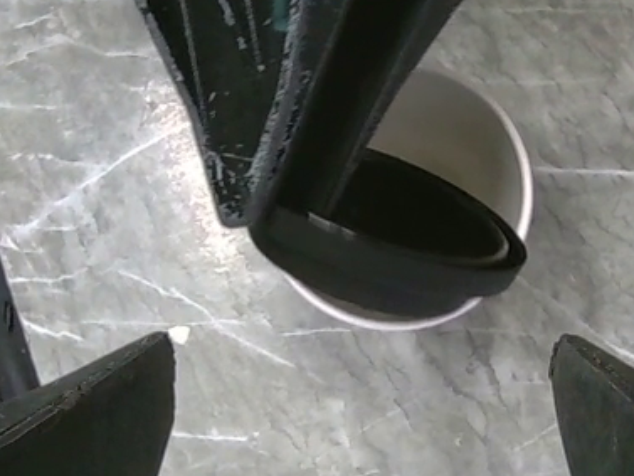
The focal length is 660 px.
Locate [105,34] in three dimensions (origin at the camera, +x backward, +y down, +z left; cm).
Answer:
(-33.9, -9.9, 10.2)

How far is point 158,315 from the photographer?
319mm

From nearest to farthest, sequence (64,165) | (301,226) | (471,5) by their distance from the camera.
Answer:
1. (301,226)
2. (471,5)
3. (64,165)

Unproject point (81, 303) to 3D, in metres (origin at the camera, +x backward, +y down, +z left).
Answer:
(-0.327, 0.032, 0.111)

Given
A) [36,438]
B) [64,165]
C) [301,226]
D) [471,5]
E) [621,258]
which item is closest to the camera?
[36,438]

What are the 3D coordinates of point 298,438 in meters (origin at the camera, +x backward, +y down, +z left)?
(-0.302, 0.092, 0.008)

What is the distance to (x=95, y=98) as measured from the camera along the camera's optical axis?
33.6cm

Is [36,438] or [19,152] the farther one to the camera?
[19,152]

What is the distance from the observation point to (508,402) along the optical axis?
0.287 m

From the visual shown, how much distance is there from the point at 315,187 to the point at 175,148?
0.180 m

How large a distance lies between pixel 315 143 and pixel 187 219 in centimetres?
17.5

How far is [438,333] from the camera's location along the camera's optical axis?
295 mm

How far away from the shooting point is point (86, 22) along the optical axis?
1.118 ft

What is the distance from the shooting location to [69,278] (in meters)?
0.329

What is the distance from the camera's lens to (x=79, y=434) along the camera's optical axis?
107mm

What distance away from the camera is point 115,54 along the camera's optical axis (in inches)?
13.25

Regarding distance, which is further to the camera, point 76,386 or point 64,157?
point 64,157

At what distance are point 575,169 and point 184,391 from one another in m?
0.208

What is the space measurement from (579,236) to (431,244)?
0.119 meters

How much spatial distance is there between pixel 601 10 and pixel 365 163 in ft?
0.509

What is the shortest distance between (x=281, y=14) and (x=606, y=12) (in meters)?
0.216

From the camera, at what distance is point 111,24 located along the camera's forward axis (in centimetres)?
33.8
